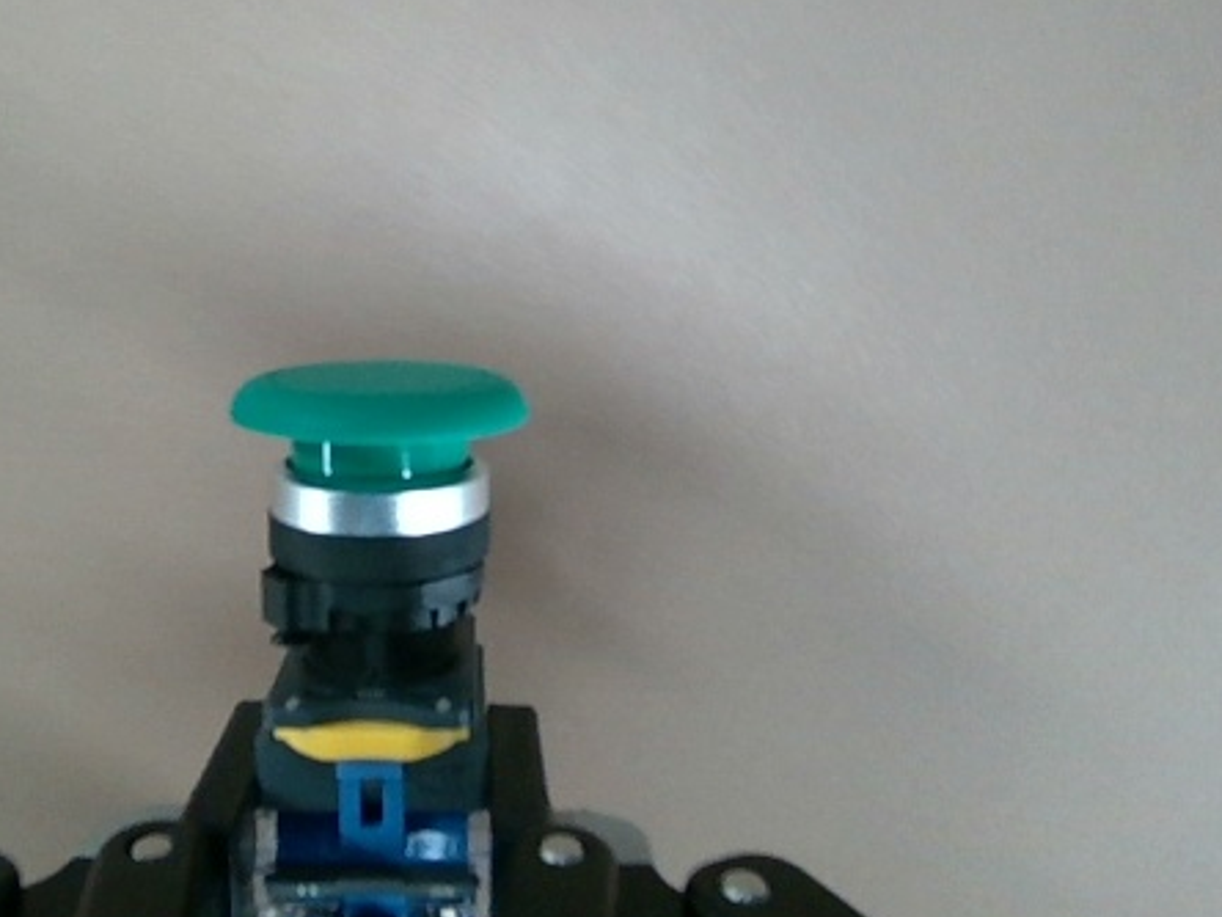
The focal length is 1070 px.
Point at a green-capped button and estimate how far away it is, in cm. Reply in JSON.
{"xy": [372, 422], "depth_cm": 13.2}
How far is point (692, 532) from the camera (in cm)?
27.2
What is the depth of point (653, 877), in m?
0.119
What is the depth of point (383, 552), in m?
0.132
